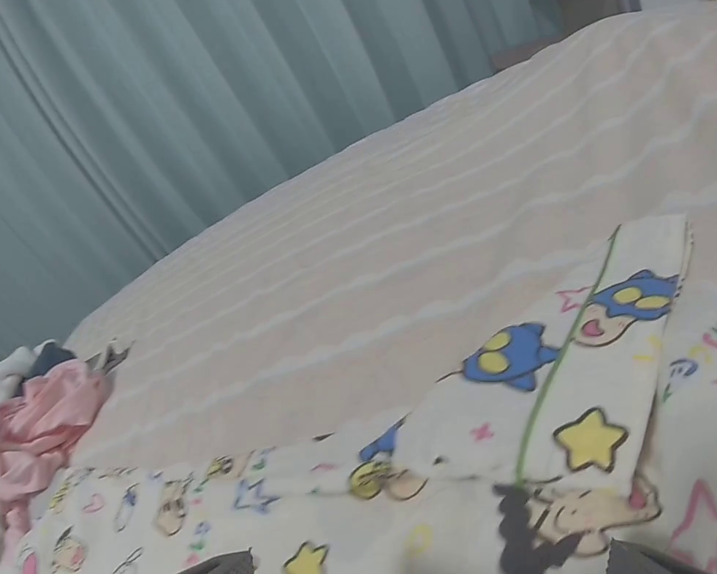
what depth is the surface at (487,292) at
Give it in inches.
about 9 inches
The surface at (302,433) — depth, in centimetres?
about 21 centimetres
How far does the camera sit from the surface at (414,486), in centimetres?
about 13 centimetres
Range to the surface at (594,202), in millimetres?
about 233 millimetres
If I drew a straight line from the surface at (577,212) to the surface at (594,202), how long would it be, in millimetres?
about 15 millimetres
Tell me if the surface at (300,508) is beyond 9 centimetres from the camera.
yep
